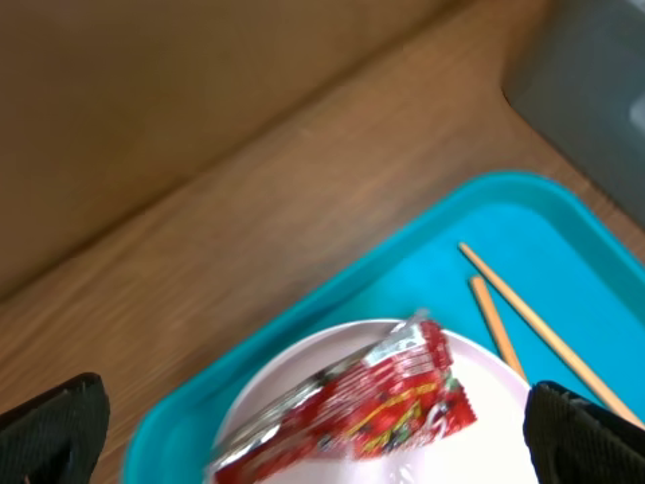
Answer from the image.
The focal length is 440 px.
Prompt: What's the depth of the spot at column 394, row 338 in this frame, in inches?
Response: 8.3 in from the camera.

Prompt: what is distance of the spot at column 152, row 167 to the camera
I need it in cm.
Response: The camera is 26.4 cm from the spot at column 152, row 167.

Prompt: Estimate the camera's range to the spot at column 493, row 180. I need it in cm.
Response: Roughly 26.1 cm from the viewpoint.

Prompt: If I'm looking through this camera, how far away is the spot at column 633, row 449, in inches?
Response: Depth: 2.6 in.

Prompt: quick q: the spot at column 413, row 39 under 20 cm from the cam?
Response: no

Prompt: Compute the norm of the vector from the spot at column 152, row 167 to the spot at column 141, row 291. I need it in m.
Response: 0.079 m

